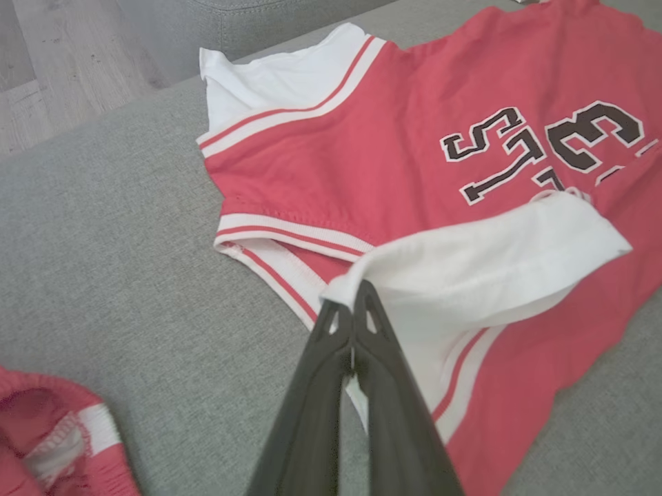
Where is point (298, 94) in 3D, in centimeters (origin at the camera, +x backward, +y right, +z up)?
(-24.0, -2.2, 10.6)

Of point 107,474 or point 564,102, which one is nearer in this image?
point 107,474

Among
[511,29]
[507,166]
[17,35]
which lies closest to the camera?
[507,166]

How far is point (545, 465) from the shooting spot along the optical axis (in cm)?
13.9

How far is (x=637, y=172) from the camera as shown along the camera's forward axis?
0.194m

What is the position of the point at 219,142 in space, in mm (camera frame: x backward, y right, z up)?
(-210, -67, 64)

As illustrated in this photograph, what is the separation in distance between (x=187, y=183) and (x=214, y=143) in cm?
3.0

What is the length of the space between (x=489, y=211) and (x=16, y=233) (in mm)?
278

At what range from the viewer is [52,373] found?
0.161m

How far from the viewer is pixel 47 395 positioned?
0.136 metres

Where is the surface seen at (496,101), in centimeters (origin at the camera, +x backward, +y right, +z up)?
(-22.8, 11.3, 10.1)

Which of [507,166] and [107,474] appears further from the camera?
[507,166]

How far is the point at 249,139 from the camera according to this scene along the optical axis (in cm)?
20.5

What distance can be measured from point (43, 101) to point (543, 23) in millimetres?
1010

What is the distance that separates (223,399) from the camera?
0.153 m

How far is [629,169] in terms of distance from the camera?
19.8 cm

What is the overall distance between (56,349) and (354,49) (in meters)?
0.259

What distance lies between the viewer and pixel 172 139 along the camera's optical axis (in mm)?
236

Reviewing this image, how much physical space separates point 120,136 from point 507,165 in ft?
0.859

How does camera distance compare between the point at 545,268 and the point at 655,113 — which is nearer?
the point at 545,268

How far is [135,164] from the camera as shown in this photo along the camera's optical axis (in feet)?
0.742

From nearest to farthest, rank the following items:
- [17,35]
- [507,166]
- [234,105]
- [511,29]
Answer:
1. [507,166]
2. [234,105]
3. [511,29]
4. [17,35]

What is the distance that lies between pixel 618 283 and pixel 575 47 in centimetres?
21.2
